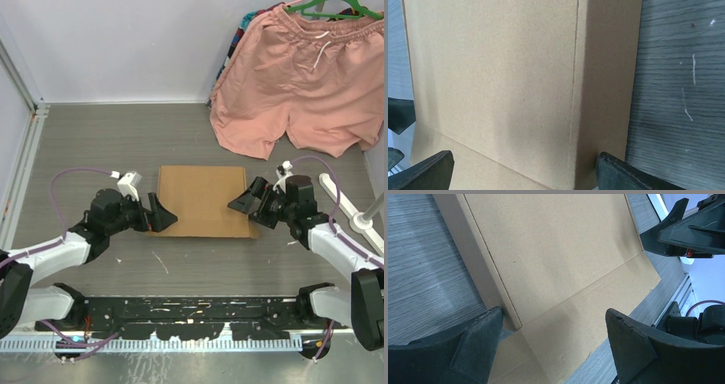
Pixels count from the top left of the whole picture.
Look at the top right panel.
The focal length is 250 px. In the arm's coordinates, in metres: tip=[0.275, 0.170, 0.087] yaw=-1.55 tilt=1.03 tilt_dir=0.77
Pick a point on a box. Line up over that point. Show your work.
Box: at (494, 60)
Where the gripper would land: (534, 153)
Offset right in the image ≈ -0.039 m
Offset up in the image ≈ 0.058 m
Image right, in the arm's axes = (cos(yaw), sin(yaw)) = (cos(-1.55), sin(-1.55)) = (0.021, -1.000)
Image up, in the arm's axes = (-sin(yaw), cos(yaw)) = (1.000, 0.021)
Move = offset right × image right + offset up × image up = -0.039 × (0.021, -1.000) + 0.058 × (1.000, 0.021) = (0.057, 0.040) m
Goal = tip + move = (0.275, 0.170) + (0.057, 0.040) = (0.332, 0.210) m
Length of the move = √(0.057² + 0.040²) = 0.070 m
Lined up before the move (within 0.02 m)? 0.070 ≥ 0.02, so no
